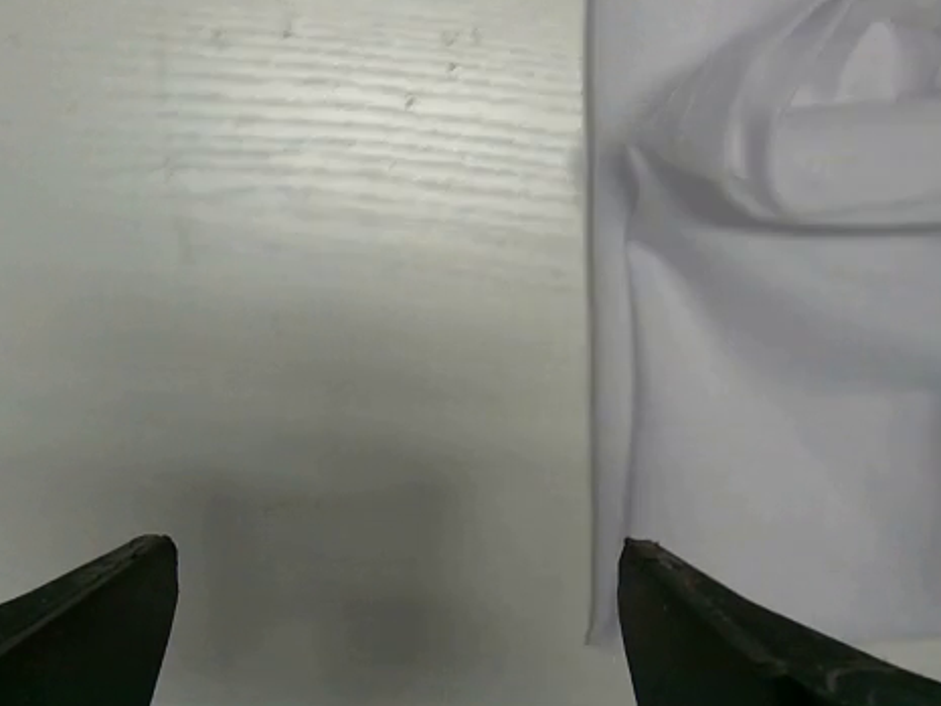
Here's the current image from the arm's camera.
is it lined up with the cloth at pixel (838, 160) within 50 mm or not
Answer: nope
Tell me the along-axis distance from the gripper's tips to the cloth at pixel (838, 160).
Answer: 12.8 cm ahead.
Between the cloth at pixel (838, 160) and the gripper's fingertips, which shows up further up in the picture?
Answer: In the picture, the cloth at pixel (838, 160) appears further up.
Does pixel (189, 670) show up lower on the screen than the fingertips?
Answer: Yep.
